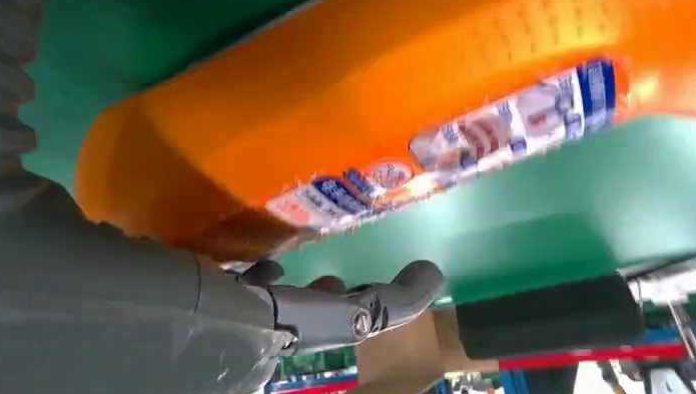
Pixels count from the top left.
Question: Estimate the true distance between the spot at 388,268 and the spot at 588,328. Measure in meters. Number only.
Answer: 0.352

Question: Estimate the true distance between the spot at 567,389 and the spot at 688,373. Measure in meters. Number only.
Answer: 1.605

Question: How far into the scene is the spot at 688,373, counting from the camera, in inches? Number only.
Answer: 132.7

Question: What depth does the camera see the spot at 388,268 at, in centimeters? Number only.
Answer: 48.5

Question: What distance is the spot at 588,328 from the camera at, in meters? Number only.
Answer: 0.635

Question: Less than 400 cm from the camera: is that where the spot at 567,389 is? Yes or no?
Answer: yes

